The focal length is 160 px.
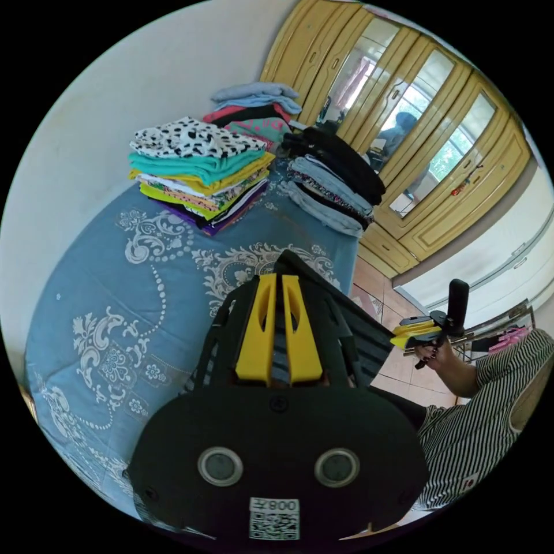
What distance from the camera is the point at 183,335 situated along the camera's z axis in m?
0.387

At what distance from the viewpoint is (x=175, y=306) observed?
41.0 cm

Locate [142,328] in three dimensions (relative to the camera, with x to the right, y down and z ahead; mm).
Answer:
(-396, 132, 351)

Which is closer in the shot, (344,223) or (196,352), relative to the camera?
(196,352)

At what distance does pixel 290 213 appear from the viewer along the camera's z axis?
2.346 feet

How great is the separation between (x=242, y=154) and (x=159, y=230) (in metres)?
0.402

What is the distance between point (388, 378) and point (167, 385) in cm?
185.1

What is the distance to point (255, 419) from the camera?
4.2 cm

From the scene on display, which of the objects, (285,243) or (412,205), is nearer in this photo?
(285,243)

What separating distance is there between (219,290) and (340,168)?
662 mm

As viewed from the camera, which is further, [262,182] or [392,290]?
[392,290]

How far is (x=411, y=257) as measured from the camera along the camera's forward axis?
1.425 meters

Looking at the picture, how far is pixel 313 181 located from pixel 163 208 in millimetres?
680

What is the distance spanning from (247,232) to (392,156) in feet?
4.117

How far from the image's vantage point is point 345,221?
0.687 m

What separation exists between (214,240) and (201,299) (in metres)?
0.219

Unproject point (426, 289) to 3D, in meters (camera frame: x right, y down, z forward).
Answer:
(1.795, 0.101, 1.522)

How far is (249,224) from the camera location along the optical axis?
0.617m

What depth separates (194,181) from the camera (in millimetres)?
359

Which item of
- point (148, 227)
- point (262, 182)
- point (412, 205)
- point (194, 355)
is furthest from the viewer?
point (412, 205)

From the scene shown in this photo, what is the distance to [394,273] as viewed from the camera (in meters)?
1.722

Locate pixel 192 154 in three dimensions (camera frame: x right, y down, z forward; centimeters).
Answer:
(-22.8, -32.7, 30.1)

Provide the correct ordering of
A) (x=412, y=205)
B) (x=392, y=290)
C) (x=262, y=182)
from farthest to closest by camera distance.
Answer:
(x=392, y=290), (x=412, y=205), (x=262, y=182)
